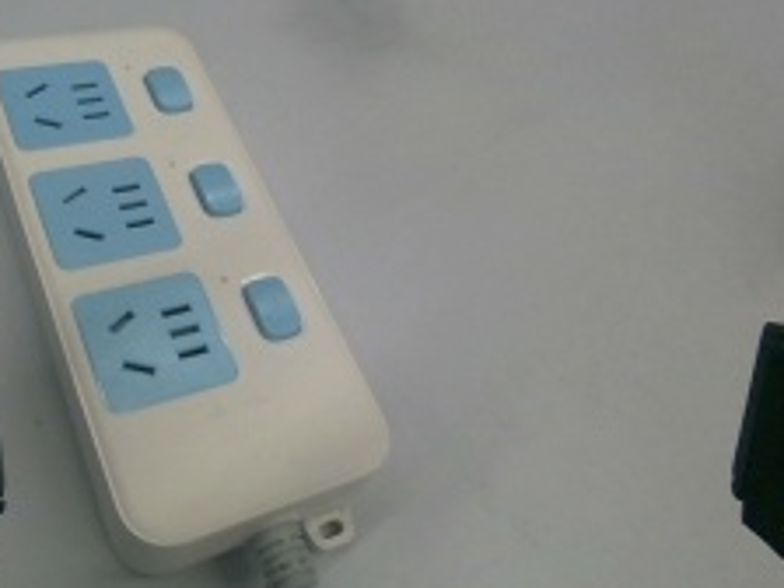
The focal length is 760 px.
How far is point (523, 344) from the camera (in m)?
0.257
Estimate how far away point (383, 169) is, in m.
0.286
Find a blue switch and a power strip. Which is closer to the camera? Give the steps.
Blue switch: pixel (267, 299), depth ≈ 20.7 cm
Power strip: pixel (232, 432), depth ≈ 18.4 cm
Compare the depths: 18.4 < 20.7
Closer to the camera: power strip
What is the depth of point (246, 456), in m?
0.182
